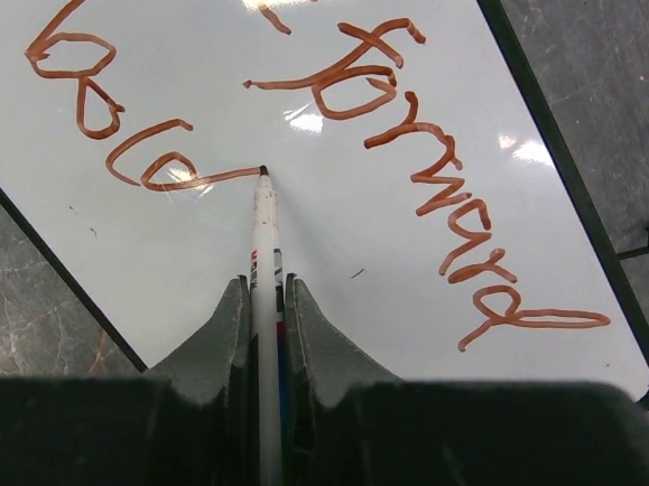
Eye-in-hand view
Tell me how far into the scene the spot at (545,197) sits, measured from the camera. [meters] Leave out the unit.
0.176

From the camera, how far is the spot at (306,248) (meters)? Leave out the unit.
0.196

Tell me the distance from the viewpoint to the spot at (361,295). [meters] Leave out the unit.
0.202

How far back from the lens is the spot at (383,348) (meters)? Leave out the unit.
0.212

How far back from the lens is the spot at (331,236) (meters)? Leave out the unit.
0.192

